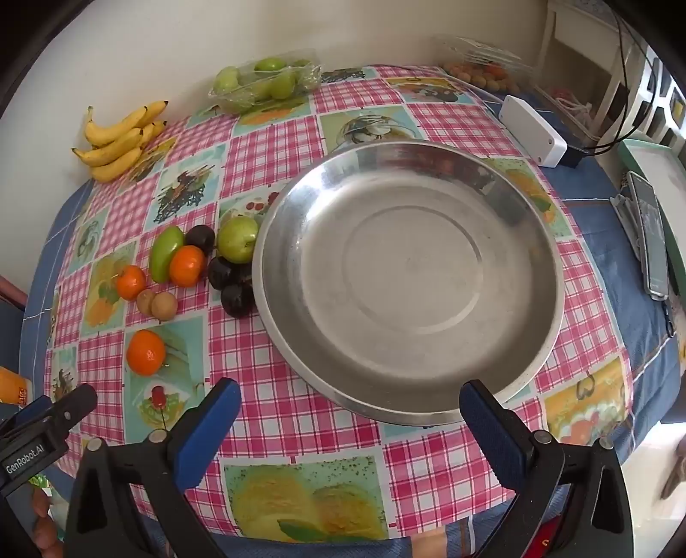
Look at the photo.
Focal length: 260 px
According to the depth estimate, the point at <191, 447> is 60mm from the camera.
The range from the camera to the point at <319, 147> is 265mm.
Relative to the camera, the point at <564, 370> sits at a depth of 156mm.
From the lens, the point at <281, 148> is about 271mm away.
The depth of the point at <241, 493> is 148mm.
